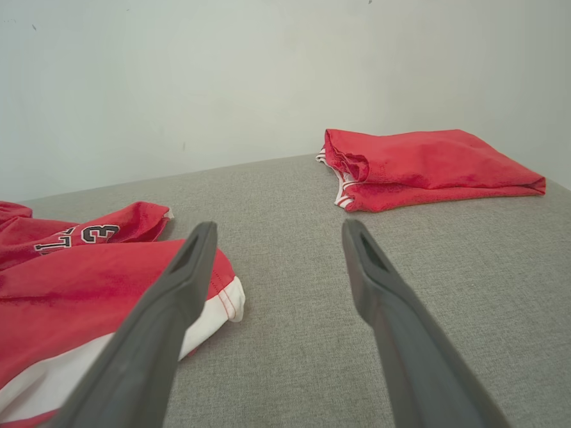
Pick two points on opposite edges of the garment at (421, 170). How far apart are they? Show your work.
Physical span ≈ 21.2 cm
Endpoints: (333, 170), (530, 170)
Span in the image = 530 − 333 = 197 px
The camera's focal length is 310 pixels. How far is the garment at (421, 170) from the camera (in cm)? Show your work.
Distance from the camera = focal length × physical span / span in the image = 310 × 21.2 / 197 = 33.4 cm
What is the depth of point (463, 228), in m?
0.282
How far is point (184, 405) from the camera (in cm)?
18.1
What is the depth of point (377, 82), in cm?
59.9
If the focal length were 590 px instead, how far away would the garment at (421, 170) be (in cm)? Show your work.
Distance from the camera = focal length × physical span / span in the image = 590 × 21.2 / 197 = 63.5 cm
